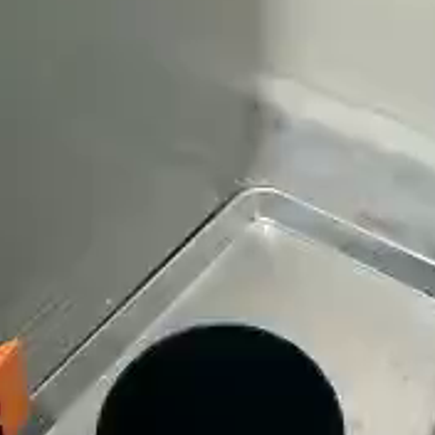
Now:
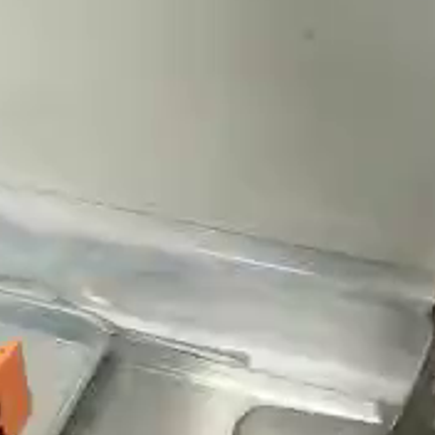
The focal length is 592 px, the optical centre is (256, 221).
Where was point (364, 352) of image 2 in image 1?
out of view
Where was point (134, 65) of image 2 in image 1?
out of view
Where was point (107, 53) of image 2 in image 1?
out of view
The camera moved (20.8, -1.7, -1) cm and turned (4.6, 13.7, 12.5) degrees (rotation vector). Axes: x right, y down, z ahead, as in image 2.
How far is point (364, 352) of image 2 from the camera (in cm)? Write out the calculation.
Same point in image 1: out of view, so can't triangulate
Depth ~ 46.9 cm
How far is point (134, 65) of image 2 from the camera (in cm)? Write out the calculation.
Same point in image 1: out of view, so can't triangulate
Depth ~ 39.6 cm
